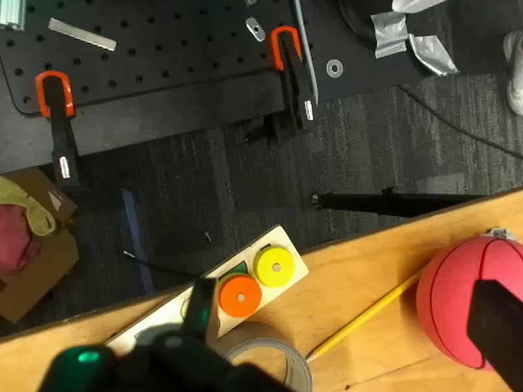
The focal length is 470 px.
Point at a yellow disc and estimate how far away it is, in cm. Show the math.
Pixel: (275, 260)
Edges: (254, 266), (294, 266)
Size in pixels = 294 - 254 = 40 px
True size ≈ 3.6 cm
Depth = focal length * true size / size in pixels = 470 * 3.6 / 40 = 42.3 cm
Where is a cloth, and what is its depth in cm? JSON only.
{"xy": [0, 193], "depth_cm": 109.6}
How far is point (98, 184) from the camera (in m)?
1.203
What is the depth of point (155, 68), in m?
0.443
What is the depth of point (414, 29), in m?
0.510
